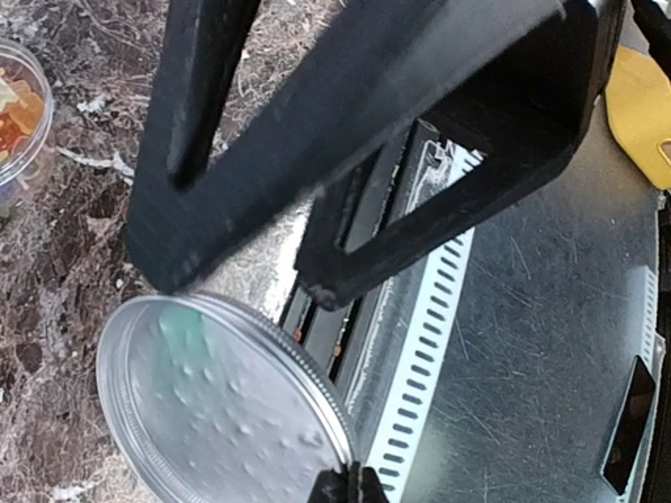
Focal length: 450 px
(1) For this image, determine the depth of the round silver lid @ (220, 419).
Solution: about 11.7 centimeters
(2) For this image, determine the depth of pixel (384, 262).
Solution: about 10.6 centimeters
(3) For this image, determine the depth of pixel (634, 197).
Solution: about 54.3 centimeters
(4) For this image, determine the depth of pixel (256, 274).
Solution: about 27.5 centimeters
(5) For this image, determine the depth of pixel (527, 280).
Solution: about 38.5 centimeters
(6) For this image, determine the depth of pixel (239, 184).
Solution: about 6.2 centimeters
